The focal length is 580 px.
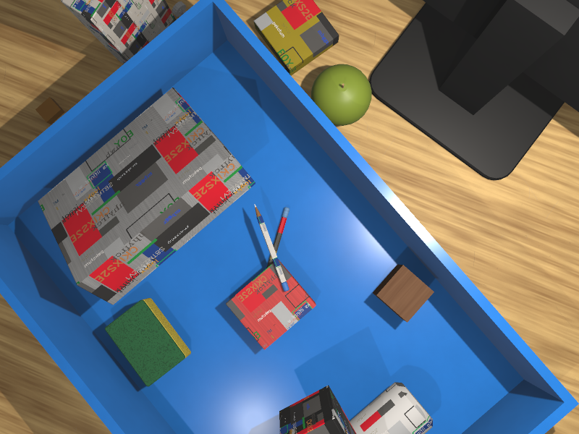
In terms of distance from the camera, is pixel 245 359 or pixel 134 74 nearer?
pixel 134 74

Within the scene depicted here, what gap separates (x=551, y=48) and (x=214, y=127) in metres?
0.409

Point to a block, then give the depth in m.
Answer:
(403, 292), 0.696 m

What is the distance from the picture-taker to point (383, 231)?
75.0 cm

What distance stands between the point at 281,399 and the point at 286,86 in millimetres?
387

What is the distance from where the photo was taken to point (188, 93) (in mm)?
772

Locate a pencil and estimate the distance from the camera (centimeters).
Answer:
[271,250], 71.4 centimeters

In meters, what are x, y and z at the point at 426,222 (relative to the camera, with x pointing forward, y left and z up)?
(0.752, -0.176, -0.007)

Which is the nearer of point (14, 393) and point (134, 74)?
point (134, 74)

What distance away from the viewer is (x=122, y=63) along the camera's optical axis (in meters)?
0.779

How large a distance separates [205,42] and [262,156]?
160mm

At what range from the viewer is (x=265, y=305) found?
717 millimetres

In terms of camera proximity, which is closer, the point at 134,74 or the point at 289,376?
the point at 134,74

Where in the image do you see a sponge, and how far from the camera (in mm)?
(148, 341), 710 mm

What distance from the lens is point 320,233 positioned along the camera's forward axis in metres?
0.753

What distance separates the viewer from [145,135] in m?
0.696

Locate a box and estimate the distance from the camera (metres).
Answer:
(123, 22), 0.655 metres

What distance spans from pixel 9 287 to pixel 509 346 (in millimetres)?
559

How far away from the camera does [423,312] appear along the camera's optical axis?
0.741m

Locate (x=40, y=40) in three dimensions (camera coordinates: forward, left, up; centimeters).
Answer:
(78.7, 33.6, 23.8)

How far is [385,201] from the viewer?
650 millimetres
